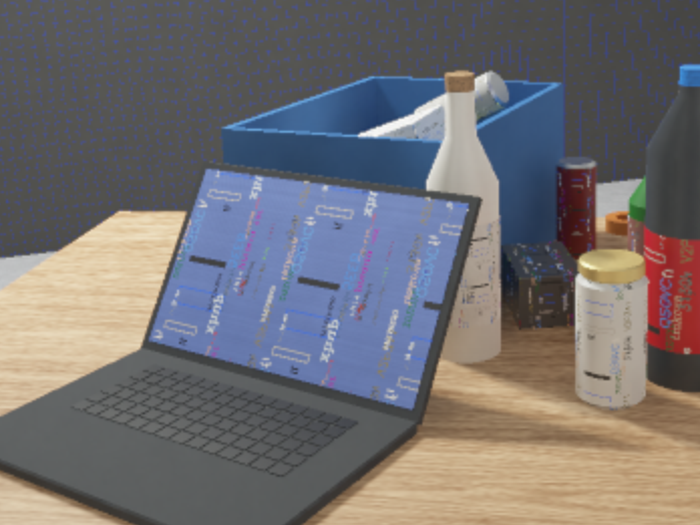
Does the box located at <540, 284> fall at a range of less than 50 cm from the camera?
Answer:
no
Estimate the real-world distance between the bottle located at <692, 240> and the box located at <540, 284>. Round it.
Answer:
23 cm
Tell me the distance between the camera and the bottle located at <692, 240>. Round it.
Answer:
98 cm
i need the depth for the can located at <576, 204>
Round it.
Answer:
138 cm
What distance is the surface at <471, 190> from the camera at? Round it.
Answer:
107 cm
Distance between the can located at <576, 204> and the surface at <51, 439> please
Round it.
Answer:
73 cm
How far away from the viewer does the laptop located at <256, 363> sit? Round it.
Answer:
109 cm
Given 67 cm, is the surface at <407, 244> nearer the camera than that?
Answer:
no
